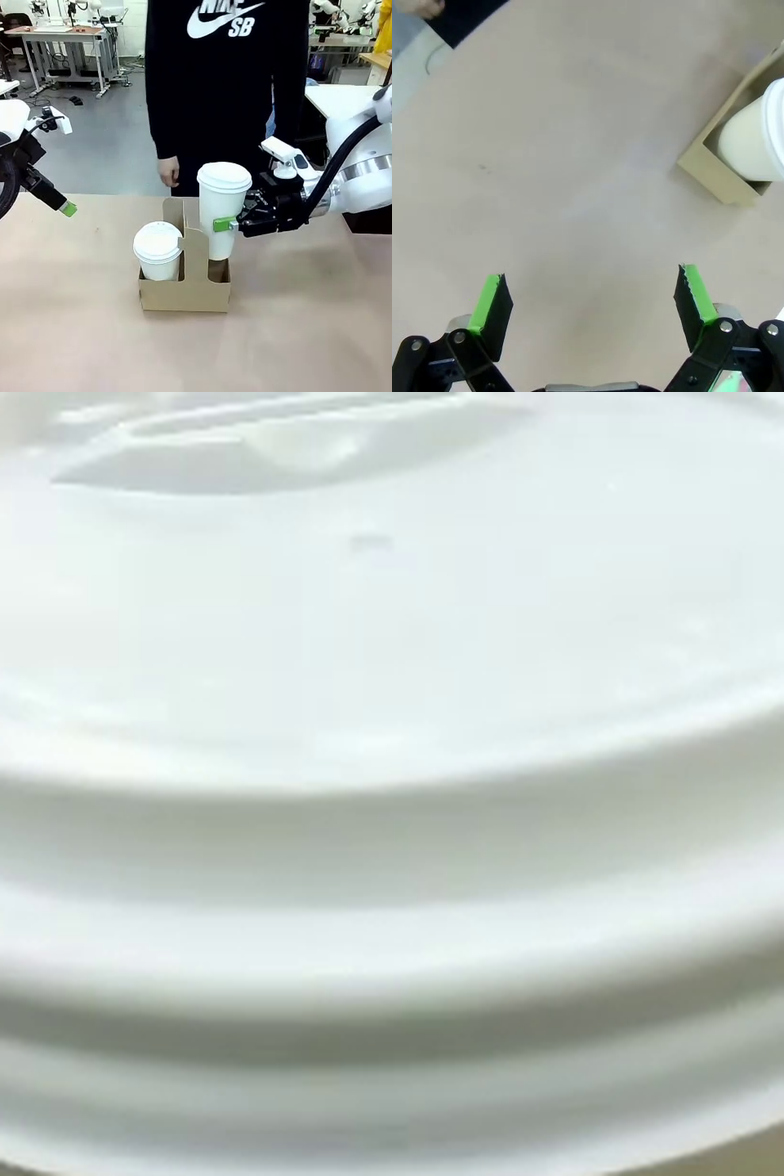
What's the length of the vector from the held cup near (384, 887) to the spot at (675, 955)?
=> 1.3 centimeters
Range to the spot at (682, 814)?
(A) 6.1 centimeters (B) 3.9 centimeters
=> A
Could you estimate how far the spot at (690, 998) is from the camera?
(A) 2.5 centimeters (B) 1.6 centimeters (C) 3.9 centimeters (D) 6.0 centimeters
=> D
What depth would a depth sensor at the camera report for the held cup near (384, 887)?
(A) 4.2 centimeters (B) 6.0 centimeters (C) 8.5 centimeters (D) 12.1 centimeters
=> B
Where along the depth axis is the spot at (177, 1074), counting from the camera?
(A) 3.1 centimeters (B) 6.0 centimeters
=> B
